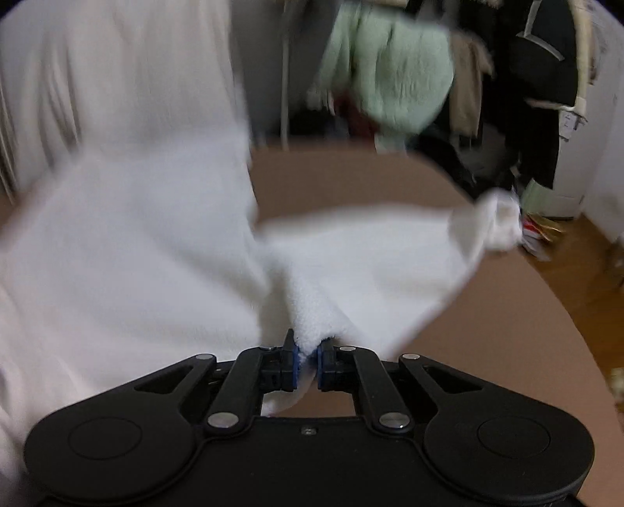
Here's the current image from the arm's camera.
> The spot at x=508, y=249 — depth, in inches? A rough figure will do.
15 inches, roughly.
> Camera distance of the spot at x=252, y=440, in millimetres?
About 50 millimetres.
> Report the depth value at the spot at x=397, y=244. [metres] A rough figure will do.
Somewhere near 0.36 metres.
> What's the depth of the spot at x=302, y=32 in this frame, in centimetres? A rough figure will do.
66 centimetres, roughly.
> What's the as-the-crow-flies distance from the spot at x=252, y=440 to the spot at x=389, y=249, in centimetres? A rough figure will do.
Close to 33 centimetres.
